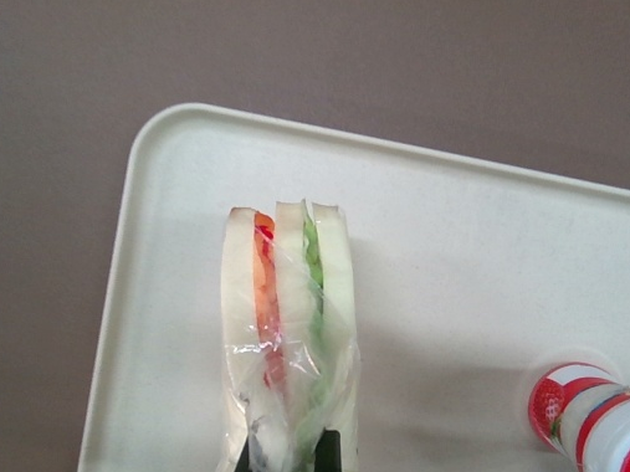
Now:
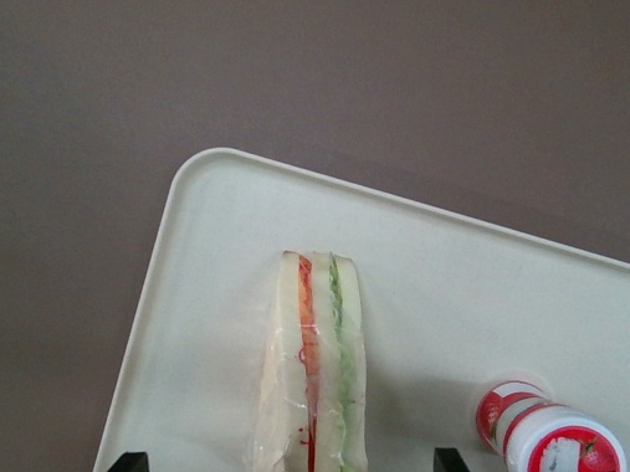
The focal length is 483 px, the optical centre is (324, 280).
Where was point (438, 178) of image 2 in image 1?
[460, 120]
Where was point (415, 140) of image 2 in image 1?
[429, 75]
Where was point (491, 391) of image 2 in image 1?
[545, 378]
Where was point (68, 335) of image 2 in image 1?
[26, 351]
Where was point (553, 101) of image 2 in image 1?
[600, 8]
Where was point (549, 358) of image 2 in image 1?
[613, 331]
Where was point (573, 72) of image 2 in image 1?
out of view
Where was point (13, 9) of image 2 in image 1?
out of view
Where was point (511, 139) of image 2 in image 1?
[549, 63]
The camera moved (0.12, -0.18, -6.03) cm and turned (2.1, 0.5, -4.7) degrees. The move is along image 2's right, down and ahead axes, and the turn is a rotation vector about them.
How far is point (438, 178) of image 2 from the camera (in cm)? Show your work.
Match in image 1: (460, 120)
Lens distortion: small
With the camera's turn undone = (460, 120) rotated by (-2.1, -0.5, 4.7) degrees = (466, 151)
Parallax in x = 466 - 438 = 28 px
Pixels from centre = 466 - 324 = 142 px
Depth = (focal length * move right - pixels from centre * move ahead) / parallax = (483 * 0.12 - 142 * (-6.03)) / 28 = (57.96 - (-856.26)) / 28 = 914.22 / 28 = 32.7 cm
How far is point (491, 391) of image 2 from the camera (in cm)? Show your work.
Match in image 1: (545, 378)
Lens distortion: small
With the camera's turn undone = (545, 378) rotated by (-2.1, -0.5, 4.7) degrees = (532, 414)
Parallax in x = 532 - 491 = 41 px
Pixels from centre = 532 - 324 = 208 px
Depth = (focal length * move right - pixels from centre * move ahead) / parallax = (483 * 0.12 - 208 * (-6.03)) / 41 = (57.96 - (-1254.24)) / 41 = 1312.2 / 41 = 32.0 cm
